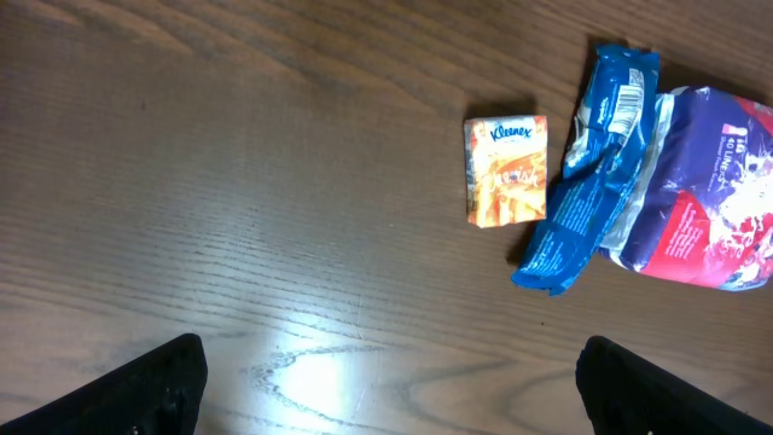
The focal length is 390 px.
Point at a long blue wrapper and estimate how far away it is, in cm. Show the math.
Location: (616, 114)
Edges: (549, 294), (639, 52)
Apparent span = sqrt((639 - 549)**2 + (294 - 52)**2) = 258 px
Physical span ~ 18.8 cm
Distance from the camera = focal length * physical span / apparent span = 390 * 18.8 / 258 = 28.4 cm
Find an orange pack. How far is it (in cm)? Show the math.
Location: (505, 140)
Edges: (505, 118), (509, 223)
Apparent span = sqrt((509 - 505)**2 + (223 - 118)**2) = 105 px
Physical span ~ 7.2 cm
Distance from the camera = focal length * physical span / apparent span = 390 * 7.2 / 105 = 26.7 cm
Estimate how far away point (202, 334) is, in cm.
28.1
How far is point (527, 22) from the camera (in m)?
0.28
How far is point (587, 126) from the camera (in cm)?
27.9
